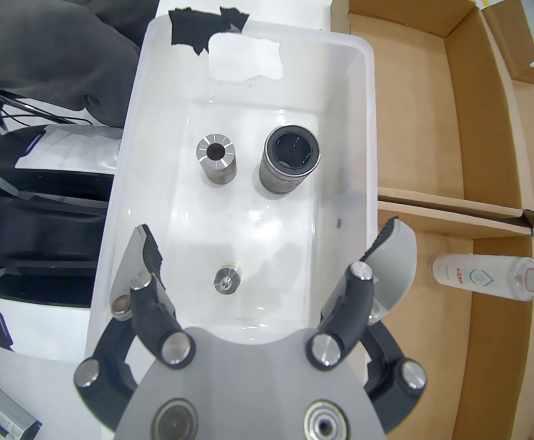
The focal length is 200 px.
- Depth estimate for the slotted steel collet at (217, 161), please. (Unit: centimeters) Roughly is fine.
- 19cm
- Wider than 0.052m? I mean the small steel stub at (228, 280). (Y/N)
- N
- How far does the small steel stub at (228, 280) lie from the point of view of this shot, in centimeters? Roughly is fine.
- 18cm
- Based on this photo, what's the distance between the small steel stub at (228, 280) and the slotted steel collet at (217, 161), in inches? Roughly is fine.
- 4in
